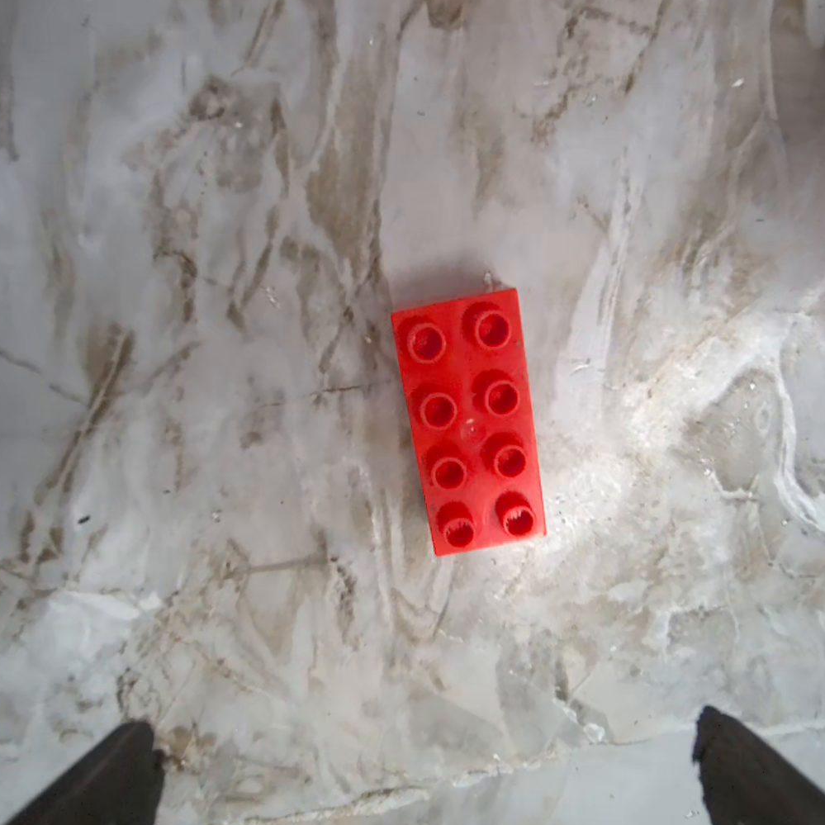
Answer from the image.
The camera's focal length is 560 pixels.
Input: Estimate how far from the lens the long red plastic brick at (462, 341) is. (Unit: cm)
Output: Around 13.8 cm.
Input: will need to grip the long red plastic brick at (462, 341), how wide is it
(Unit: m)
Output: Just about 0.031 m.
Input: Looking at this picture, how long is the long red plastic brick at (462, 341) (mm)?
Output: around 63 mm
